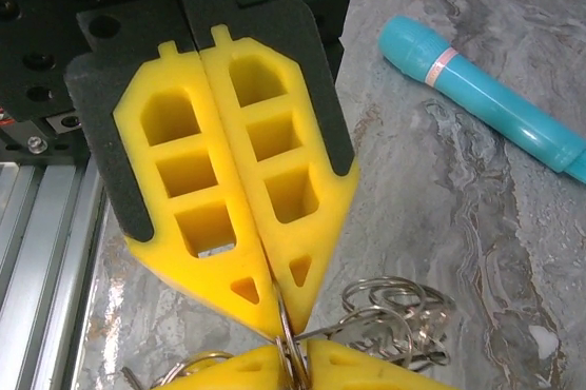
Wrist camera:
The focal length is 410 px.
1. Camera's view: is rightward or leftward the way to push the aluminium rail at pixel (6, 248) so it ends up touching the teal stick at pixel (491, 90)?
Rightward
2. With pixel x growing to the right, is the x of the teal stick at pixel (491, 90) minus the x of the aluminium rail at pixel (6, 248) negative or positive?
Positive
